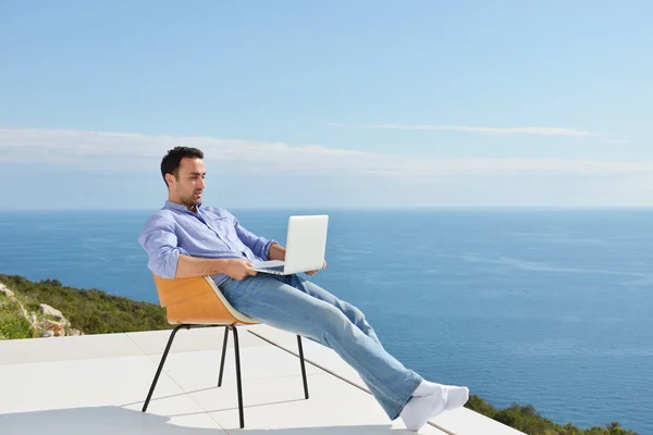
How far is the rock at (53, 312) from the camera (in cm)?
914.1
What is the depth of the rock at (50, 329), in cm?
842.2
